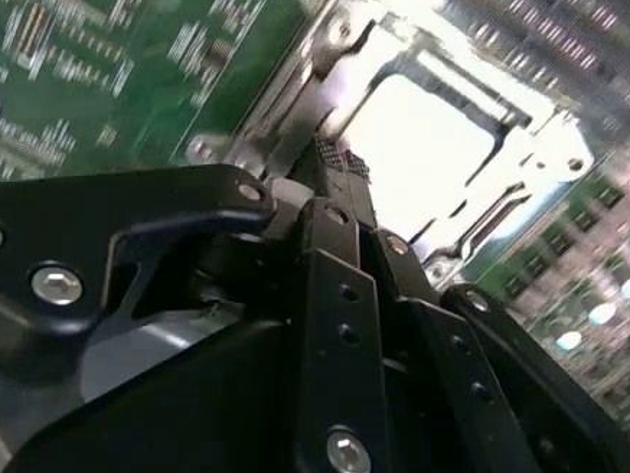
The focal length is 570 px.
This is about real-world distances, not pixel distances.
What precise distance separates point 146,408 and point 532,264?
155mm

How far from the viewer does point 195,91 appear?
154 mm

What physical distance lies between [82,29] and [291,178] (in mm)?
68

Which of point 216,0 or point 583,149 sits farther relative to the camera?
point 583,149

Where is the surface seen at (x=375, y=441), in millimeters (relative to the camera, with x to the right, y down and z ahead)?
(7, 24, 68)

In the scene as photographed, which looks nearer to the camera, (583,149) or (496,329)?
(496,329)

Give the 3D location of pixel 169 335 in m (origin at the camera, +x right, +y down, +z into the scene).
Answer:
(-0.049, 0.033, 0.193)

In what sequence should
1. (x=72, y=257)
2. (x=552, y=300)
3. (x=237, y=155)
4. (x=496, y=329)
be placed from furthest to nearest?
1. (x=552, y=300)
2. (x=237, y=155)
3. (x=496, y=329)
4. (x=72, y=257)

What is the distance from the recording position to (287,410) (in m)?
0.069

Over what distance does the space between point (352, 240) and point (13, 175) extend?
111 millimetres

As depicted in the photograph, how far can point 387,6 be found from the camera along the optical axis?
141 mm

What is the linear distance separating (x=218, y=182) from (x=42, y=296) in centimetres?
4.8

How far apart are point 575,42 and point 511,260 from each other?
7.1cm

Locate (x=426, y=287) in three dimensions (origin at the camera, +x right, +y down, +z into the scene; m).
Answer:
(0.022, 0.010, 0.116)

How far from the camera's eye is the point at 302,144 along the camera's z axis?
0.517ft

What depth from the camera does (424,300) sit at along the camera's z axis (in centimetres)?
10.9

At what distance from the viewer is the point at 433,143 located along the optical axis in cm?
15.8

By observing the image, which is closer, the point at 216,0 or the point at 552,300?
the point at 216,0

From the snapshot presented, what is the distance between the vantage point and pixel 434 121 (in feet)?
0.505

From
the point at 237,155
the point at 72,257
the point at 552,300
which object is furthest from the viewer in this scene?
the point at 552,300

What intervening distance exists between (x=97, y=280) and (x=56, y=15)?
101 millimetres

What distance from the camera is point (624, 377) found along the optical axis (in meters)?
0.224

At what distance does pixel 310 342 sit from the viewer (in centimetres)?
7.8
